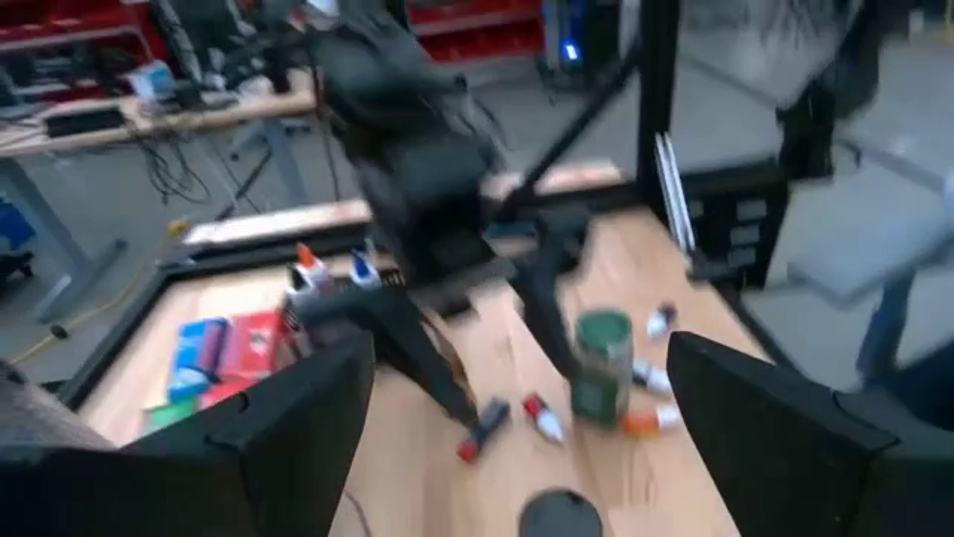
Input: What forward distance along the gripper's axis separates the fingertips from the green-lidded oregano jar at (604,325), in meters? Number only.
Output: 0.25
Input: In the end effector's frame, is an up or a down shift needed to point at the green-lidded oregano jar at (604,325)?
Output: down
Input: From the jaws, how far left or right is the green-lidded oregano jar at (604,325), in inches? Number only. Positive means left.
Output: -3
